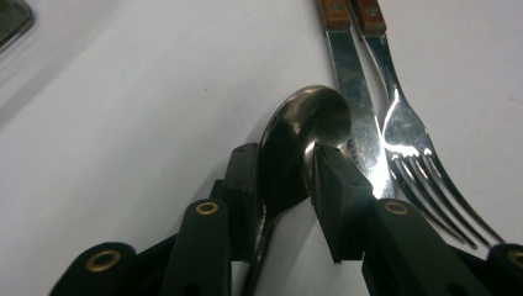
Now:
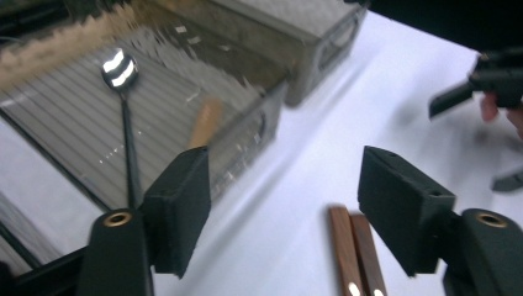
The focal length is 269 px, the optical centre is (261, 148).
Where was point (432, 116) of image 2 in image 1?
out of view
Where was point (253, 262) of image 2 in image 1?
out of view
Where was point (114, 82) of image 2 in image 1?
out of view
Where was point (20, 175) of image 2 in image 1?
out of view
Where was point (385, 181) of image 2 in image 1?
on the gripper
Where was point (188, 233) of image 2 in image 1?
on the gripper
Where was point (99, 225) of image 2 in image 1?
on the gripper
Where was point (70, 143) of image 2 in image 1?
out of view
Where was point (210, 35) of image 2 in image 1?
out of view
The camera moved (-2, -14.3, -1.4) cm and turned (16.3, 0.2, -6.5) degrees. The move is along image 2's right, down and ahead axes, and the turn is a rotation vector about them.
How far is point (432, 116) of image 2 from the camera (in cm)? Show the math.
In image 1: out of view, so can't triangulate
Depth by eye ≈ 25.6 cm
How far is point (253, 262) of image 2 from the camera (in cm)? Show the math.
In image 1: out of view, so can't triangulate
Depth by eye ≈ 19.3 cm
